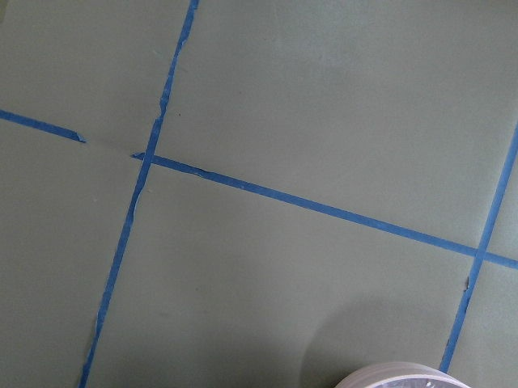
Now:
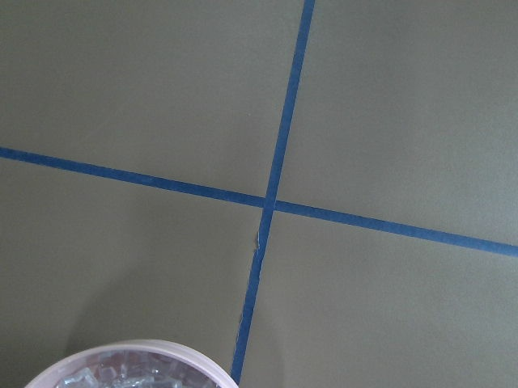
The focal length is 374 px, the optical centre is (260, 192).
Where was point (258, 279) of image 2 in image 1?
[465, 313]
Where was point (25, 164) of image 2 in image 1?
[278, 202]
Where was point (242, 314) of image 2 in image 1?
[449, 340]
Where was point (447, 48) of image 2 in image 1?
out of view
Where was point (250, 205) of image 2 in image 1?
[464, 254]
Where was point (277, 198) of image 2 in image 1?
[487, 250]
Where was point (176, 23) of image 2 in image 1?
[416, 92]
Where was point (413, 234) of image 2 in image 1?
out of view
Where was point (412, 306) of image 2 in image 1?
out of view
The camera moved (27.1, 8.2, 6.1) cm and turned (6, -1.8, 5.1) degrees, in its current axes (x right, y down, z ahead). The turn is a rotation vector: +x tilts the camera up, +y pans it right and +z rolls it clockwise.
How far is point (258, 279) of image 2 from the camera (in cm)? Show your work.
Same point in image 1: (465, 313)
Lens distortion: small
Corrected for the turn = (465, 313) rotated by (-6, 1.8, -5.1) degrees = (501, 340)
Parallax in x = 501 − 258 = 243 px
Pixels from centre = 501 − 260 = 241 px
Depth = (focal length × move right − pixels from centre × move ahead) / parallax = (374 × 27.1 − 241 × 6.1) / 243 = (10135.4 − 1470.1) / 243 = 8665.3 / 243 = 35.7 cm
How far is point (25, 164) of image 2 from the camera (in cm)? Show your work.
Same point in image 1: (278, 202)
Lens distortion: small
Corrected for the turn = (278, 202) rotated by (-6, 1.8, -5.1) degrees = (293, 239)
Parallax in x = 293 − 25 = 268 px
Pixels from centre = 293 − 260 = 33 px
Depth = (focal length × move right − pixels from centre × move ahead) / parallax = (374 × 27.1 − 33 × 6.1) / 268 = (10135.4 − 201.3) / 268 = 9934.1 / 268 = 37.1 cm
